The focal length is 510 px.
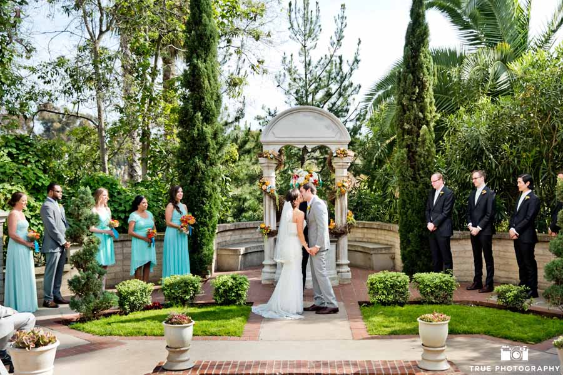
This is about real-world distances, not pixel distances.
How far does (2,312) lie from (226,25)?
37.1 ft

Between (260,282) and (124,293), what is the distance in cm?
320

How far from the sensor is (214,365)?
4922 millimetres

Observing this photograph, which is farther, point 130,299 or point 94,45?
point 94,45

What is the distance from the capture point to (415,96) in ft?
32.8

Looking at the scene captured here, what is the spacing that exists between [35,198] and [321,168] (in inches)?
355

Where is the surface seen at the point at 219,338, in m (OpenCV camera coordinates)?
(-0.73, 1.79, 6.00)

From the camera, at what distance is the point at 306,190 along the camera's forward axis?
7.58m

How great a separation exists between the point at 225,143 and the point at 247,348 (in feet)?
19.0

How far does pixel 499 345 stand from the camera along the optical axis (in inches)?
218

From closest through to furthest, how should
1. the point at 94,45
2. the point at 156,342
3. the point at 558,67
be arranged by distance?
1. the point at 156,342
2. the point at 558,67
3. the point at 94,45

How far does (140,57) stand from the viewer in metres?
13.6

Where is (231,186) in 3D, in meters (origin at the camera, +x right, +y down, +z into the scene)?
(-1.35, -0.03, 13.55)

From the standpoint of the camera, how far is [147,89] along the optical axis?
13.0 m

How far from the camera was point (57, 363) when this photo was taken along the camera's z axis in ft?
16.8

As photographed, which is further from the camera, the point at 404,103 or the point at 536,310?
the point at 404,103

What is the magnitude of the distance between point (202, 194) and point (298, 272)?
142 inches

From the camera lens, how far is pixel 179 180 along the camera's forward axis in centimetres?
1053

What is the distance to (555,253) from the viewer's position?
6211mm

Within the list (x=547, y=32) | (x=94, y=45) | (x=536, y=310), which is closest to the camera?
(x=536, y=310)

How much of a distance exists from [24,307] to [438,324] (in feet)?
19.3

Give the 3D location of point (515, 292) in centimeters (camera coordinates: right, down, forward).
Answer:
(322, 145, 696)

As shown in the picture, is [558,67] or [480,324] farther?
[558,67]
